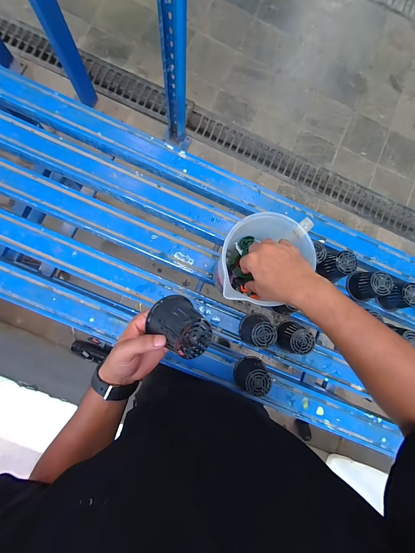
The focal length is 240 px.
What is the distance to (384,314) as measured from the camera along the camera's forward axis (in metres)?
0.61

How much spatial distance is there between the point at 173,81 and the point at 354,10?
1.57 m

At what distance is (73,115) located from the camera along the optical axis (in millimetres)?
564

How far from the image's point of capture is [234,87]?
60.96 inches

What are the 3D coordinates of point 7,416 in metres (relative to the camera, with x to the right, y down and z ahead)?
(-0.713, 0.499, 0.842)

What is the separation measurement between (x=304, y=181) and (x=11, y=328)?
192.7 centimetres

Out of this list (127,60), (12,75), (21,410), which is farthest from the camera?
(127,60)

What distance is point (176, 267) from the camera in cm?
56.6

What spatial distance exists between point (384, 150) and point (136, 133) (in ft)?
5.74

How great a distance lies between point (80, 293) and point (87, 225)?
6.19 inches

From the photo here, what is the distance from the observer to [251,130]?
5.010ft

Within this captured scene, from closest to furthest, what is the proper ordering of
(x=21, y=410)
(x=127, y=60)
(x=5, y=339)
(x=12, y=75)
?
(x=12, y=75), (x=21, y=410), (x=5, y=339), (x=127, y=60)

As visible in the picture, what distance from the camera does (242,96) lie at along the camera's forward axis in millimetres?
1550

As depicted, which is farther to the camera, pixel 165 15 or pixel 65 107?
pixel 165 15

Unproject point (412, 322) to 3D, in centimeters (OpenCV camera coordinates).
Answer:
(53.0, 12.0, 61.1)

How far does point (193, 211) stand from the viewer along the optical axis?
0.58m

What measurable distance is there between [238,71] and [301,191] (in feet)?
2.96

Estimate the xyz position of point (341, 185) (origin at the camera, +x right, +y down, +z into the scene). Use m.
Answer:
(0.879, -0.594, 1.548)

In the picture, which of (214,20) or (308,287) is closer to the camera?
(308,287)

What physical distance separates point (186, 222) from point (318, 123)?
157.8cm

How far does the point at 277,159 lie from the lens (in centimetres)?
153.8

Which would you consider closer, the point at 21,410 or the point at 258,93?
the point at 21,410

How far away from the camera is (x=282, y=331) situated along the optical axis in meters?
0.55
